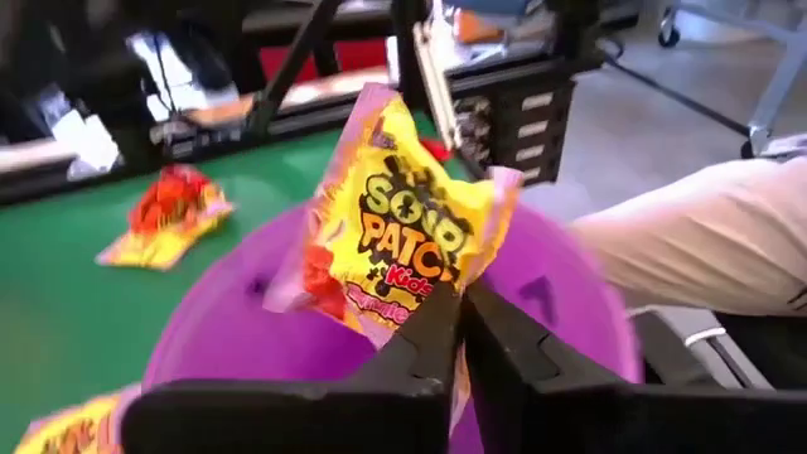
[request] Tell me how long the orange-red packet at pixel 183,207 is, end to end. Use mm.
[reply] 107 mm end to end.
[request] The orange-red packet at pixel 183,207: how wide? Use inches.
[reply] That'd be about 2.6 in.
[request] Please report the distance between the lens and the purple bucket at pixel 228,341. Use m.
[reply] It's roughly 0.186 m from the lens.
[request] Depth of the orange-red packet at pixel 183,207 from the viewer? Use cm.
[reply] Estimated at 40.8 cm.
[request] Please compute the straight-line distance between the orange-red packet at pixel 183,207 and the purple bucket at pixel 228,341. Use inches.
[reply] Best guess: 10.8 in.
